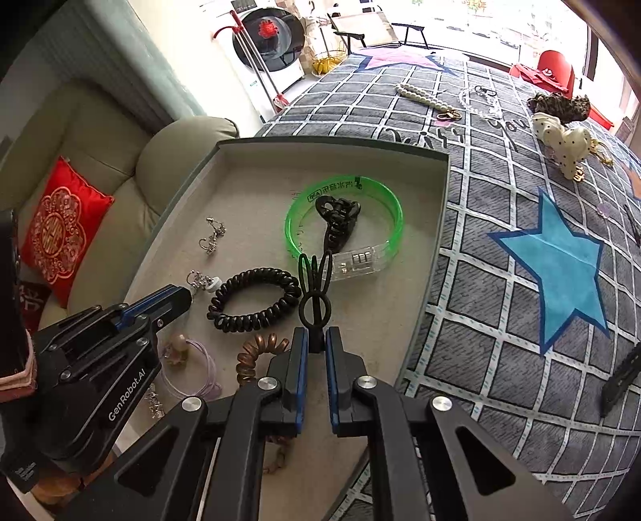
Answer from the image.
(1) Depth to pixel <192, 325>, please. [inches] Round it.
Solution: Approx. 6 in.
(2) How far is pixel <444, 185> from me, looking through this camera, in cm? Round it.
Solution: Approx. 14 cm.
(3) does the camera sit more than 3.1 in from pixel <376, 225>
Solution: Yes.
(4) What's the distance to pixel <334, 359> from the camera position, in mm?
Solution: Approx. 94 mm.
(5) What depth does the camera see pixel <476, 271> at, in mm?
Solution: Approx. 128 mm.
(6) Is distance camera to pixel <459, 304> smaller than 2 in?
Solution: No.
